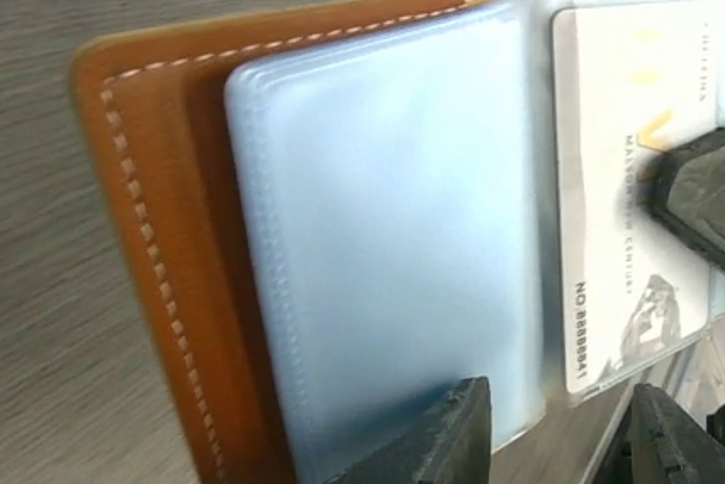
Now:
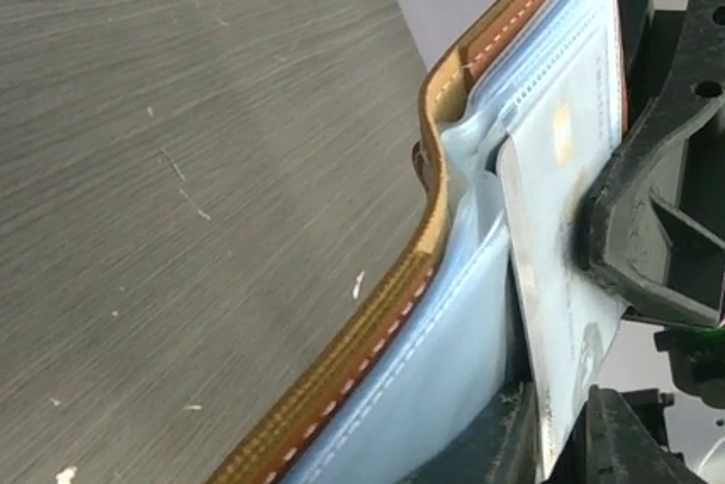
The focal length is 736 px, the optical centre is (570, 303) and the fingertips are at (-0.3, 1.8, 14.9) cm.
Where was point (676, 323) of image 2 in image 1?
out of view
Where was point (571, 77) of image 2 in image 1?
[667, 19]
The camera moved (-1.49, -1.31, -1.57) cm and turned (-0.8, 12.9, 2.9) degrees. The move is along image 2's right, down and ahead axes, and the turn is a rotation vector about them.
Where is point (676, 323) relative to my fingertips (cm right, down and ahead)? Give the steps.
Match in image 1: out of view, so can't triangulate
Estimated depth ≈ 21.2 cm
Right of the camera = (x − centre x) × depth ÷ focal length = (676 − 570) × 21.2 ÷ 736 = 3.1 cm
Down from the camera = (y − centre y) × depth ÷ focal length = (323 − 303) × 21.2 ÷ 736 = 0.6 cm
From the fingertips = (right, down, depth) − fingertips = (3.1, 0.6, 21.2) − (-0.3, 1.8, 14.9) = (3.4, -1.2, 6.3) cm
Between the fingers? no
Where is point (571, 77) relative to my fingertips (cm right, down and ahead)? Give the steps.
Match in image 1: (667, 19)
Lens distortion: small
Corrected for the turn = (667, 19) rotated by (0.8, -12.9, -2.9) degrees = (486, 7)
Disparity in x = 486 − 571 = -85 px
Pixels from centre = 486 − 570 = -84 px
Depth = (focal length × move right − pixels from centre × move ahead) ÷ disparity = (736 × (-1.49) − (-84) × (-1.57)) ÷ (-85) = (-1096.64 − 131.88) ÷ (-85) = -1228.52 ÷ (-85) = 14.5 cm
Right of the camera = (x − centre x) × depth ÷ focal length = (571 − 570) × 14.5 ÷ 736 = 0.0 cm
Down from the camera = (y − centre y) × depth ÷ focal length = (77 − 303) × 14.5 ÷ 736 = -4.5 cm
From the fingertips = (right, down, depth) − fingertips = (0.0, -4.5, 14.5) − (-0.3, 1.8, 14.9) = (0.3, -6.3, -0.4) cm
Between the fingers? no
